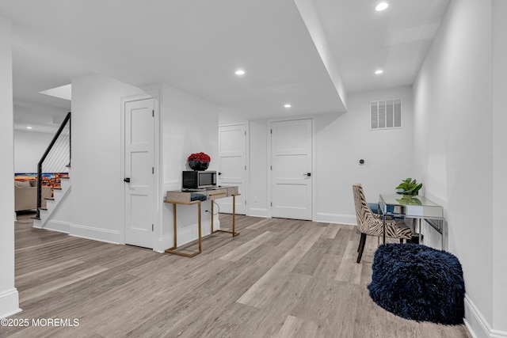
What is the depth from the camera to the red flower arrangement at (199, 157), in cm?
380.7
